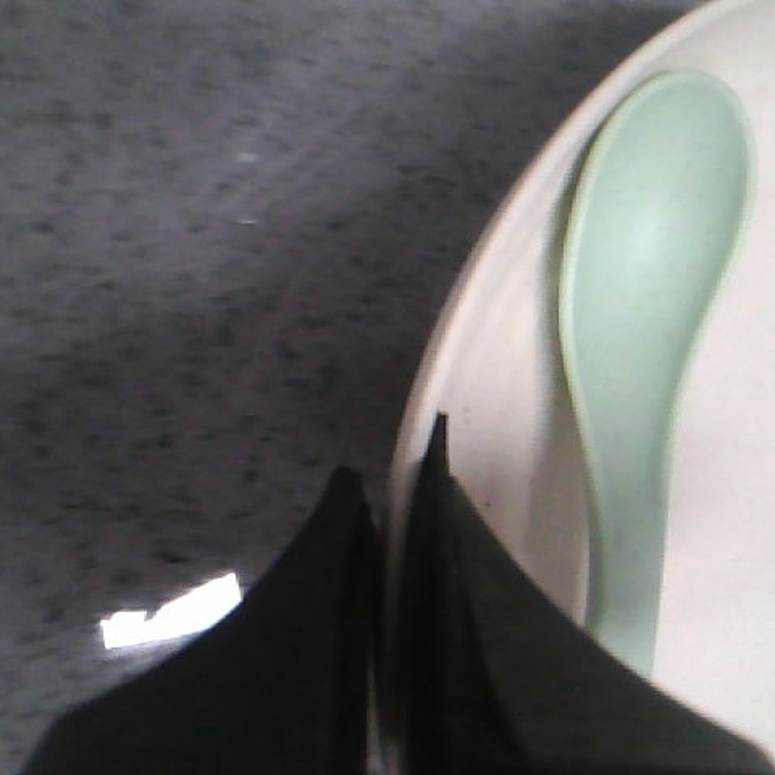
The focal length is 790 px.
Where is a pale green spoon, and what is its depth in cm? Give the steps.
Position in the image: (662, 192)
Endpoints: (589, 545), (687, 71)
Size in the image = √((687 - 589)² + (545 - 71)²) = 484 px
Real size ≈ 9.6 cm
Depth = focal length · real size / size in the image = 790 · 9.6 / 484 = 15.7 cm
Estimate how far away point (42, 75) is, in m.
0.164
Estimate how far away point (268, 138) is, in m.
0.180
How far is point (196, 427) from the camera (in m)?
0.171
